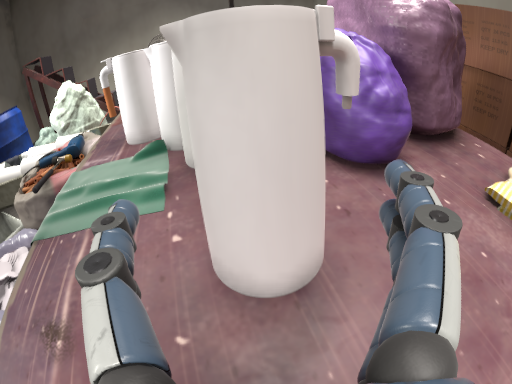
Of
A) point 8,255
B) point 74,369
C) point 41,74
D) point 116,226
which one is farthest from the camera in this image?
point 41,74

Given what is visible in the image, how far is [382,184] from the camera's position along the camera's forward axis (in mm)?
388

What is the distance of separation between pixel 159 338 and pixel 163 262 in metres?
0.103

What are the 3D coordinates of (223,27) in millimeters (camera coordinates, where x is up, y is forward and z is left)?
(94, 125, 19)

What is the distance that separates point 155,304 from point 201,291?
0.053 metres

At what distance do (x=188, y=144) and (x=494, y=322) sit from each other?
53.5 centimetres

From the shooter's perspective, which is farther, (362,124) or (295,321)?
(362,124)

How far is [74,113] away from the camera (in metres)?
1.788

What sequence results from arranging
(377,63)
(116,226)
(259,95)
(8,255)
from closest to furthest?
(116,226)
(259,95)
(377,63)
(8,255)

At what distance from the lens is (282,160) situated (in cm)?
16.9

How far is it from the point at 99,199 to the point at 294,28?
423 mm

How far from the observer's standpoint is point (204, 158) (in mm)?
182

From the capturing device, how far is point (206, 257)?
29.4cm

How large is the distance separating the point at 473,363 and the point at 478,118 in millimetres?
1808

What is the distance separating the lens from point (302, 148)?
6.74 inches

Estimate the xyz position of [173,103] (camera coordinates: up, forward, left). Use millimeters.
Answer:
(192, 512, 179)

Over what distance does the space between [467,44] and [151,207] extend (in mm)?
1972

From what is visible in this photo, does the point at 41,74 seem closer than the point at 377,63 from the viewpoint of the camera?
No

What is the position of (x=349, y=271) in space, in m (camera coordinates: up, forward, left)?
(-0.087, 0.257, -0.102)

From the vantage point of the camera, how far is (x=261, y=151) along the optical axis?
163mm

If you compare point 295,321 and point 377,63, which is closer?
point 295,321

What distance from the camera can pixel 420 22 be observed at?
1.223ft

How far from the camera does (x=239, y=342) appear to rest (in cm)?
20.3
